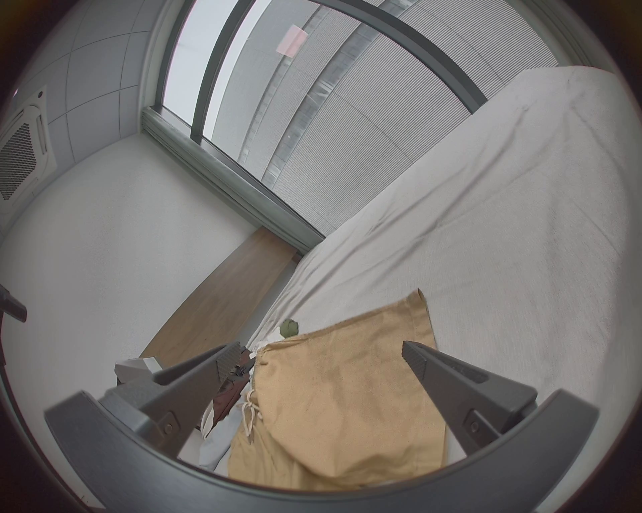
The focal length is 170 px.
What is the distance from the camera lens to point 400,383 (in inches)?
6.37

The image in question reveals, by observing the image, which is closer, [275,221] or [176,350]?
[176,350]

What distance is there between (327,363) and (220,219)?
148.4cm

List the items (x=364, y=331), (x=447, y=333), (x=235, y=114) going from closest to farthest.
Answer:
(x=447, y=333)
(x=364, y=331)
(x=235, y=114)

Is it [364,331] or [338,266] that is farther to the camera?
[338,266]

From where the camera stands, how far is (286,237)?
1.45 m

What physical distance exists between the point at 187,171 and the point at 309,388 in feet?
6.57

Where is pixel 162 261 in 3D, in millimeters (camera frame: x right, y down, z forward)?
(-1110, 27, 952)

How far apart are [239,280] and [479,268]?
4.125 feet

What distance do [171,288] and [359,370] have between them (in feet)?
4.11

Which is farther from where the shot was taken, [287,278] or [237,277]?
[287,278]

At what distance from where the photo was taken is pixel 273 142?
43.38 inches

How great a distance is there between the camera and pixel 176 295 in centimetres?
92.1

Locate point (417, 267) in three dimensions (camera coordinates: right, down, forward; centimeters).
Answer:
(17.0, 1.7, 28.1)

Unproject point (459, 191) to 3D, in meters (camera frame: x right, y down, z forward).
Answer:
(0.295, -0.139, 0.293)

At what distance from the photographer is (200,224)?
4.067ft

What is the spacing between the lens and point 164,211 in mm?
1092

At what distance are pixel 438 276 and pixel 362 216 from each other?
0.68 meters

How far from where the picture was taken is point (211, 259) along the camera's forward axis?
1.17 metres

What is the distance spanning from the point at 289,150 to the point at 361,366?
51.11 inches

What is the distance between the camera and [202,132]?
48.84 inches

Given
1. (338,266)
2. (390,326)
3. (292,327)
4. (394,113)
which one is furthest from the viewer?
(394,113)

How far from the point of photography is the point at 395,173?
3.063 feet
